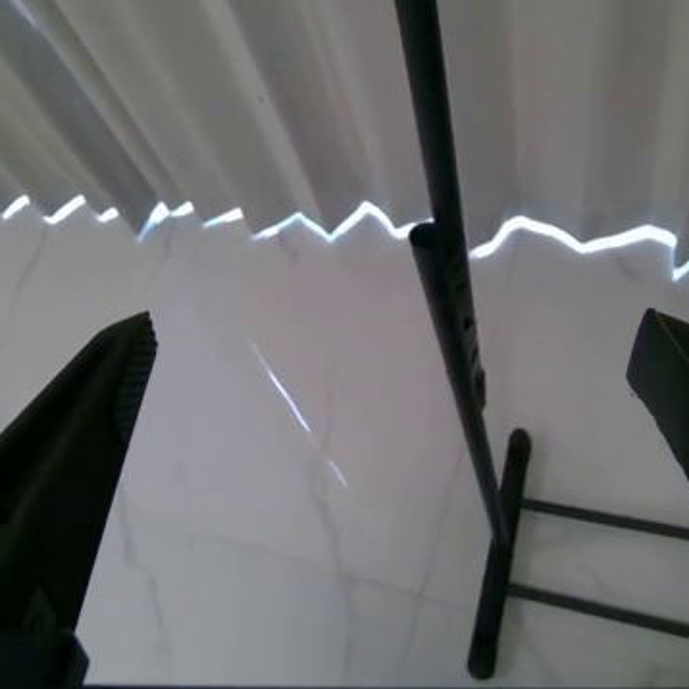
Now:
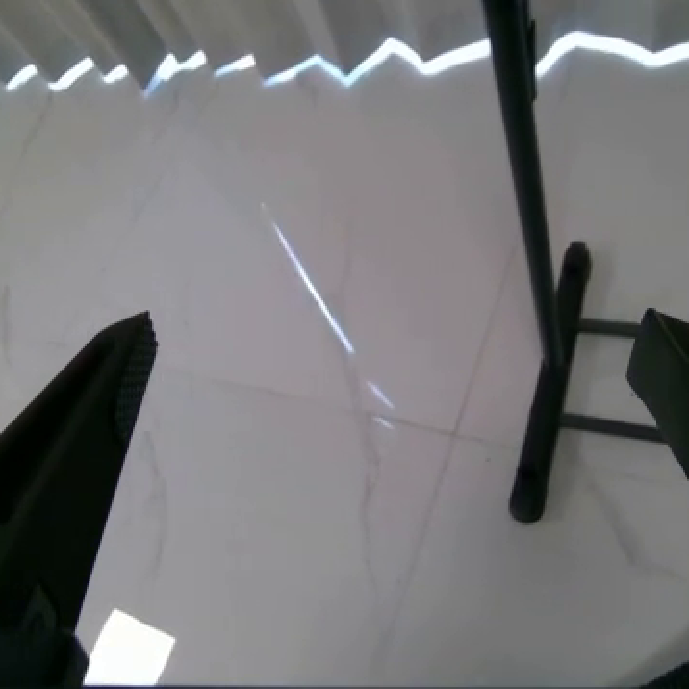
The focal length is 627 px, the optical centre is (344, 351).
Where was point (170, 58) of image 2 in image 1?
[161, 206]
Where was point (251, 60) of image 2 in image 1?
[238, 214]
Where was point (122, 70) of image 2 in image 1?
[114, 212]
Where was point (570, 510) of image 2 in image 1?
[515, 668]
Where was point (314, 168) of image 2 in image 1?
[296, 329]
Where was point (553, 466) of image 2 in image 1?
[501, 627]
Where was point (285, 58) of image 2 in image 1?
[270, 215]
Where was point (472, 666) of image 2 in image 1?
out of view
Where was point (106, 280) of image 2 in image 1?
hidden
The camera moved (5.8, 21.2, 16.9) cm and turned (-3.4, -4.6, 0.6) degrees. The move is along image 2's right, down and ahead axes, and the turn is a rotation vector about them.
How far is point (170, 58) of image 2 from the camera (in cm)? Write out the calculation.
In image 1: (161, 206)
Lens distortion: small
Corrected for the turn = (161, 206) rotated by (3.4, 4.6, -0.6) degrees = (210, 171)
Shift in y = 171 - 58 = 113 px
Pixels from centre = 171 - 351 = -180 px
Depth = (focal length * move down - pixels from centre * move ahead) / shift = (627 * 21.2 - (-180) * 16.9) / 113 = (13292.4 - (-3042)) / 113 = 16334.4 / 113 = 144.6 cm
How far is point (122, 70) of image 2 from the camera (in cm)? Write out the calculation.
In image 1: (114, 212)
Lens distortion: small
Corrected for the turn = (114, 212) rotated by (3.4, 4.6, -0.6) degrees = (165, 179)
Shift in y = 179 - 70 = 109 px
Pixels from centre = 179 - 351 = -172 px
Depth = (focal length * move down - pixels from centre * move ahead) / shift = (627 * 21.2 - (-172) * 16.9) / 109 = (13292.4 - (-2906.8)) / 109 = 16199.2 / 109 = 148.6 cm
